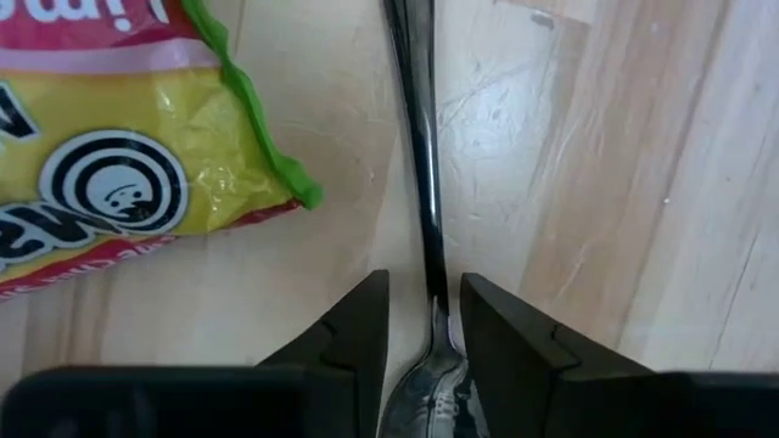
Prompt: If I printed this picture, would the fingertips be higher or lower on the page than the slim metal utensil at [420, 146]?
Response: lower

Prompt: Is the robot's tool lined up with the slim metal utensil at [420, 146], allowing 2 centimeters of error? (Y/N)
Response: N

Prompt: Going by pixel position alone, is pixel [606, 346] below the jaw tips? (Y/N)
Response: Y

